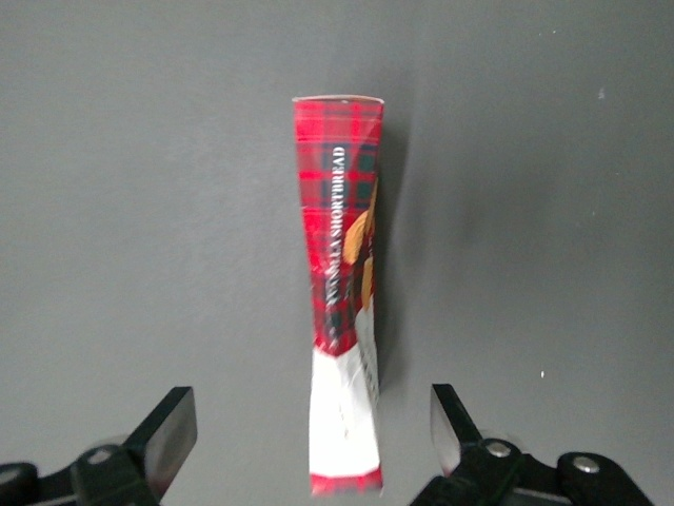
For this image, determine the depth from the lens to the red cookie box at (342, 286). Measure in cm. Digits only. 19.3
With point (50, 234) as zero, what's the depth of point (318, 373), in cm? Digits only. -9.4
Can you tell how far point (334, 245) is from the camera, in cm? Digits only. 19.2
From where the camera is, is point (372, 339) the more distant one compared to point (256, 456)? No
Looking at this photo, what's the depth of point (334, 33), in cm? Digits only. 27.5
